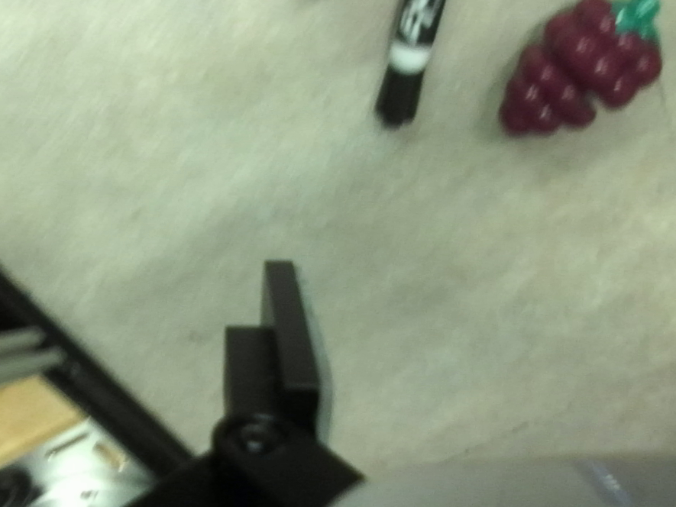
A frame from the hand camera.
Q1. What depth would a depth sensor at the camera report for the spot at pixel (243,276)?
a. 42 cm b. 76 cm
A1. a.

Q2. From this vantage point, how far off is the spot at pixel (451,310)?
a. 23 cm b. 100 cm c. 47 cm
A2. c.

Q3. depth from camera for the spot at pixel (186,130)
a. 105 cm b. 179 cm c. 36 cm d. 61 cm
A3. c.

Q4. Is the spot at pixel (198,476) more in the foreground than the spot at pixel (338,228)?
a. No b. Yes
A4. b.

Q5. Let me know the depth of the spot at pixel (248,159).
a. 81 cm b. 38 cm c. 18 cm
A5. b.

